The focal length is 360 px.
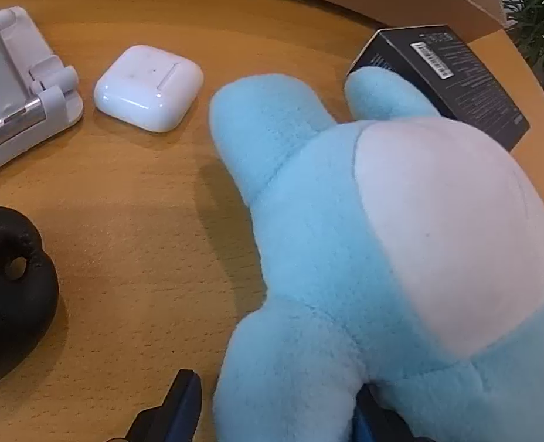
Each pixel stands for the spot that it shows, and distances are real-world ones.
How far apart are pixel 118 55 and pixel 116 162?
2.94 inches

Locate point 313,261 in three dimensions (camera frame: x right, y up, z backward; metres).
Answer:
(0.012, -0.011, -0.104)

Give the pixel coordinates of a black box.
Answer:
(442, 77)

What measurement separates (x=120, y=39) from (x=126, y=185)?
10.3 cm

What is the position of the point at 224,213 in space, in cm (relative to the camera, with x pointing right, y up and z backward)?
(-2.2, 0.4, -17.0)

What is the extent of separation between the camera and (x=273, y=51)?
228 mm

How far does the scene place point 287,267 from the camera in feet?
0.356

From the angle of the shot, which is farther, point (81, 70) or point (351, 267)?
point (81, 70)

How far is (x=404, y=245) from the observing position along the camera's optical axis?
9.4 centimetres

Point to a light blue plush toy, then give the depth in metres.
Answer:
[390,265], 0.094 metres

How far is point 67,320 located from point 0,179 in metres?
0.076

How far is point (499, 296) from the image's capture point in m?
0.091

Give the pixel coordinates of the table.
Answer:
(132, 241)

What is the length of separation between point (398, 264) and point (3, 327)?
121mm

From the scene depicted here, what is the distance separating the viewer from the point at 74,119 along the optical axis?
15.3 cm

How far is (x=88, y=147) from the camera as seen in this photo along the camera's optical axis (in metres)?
0.157

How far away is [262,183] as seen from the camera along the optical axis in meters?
0.121

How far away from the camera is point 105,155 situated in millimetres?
159

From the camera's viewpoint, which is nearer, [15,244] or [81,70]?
[15,244]

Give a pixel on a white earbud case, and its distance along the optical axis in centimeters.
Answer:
(150, 85), 15.9 centimeters

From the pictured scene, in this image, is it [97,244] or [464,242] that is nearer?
[464,242]
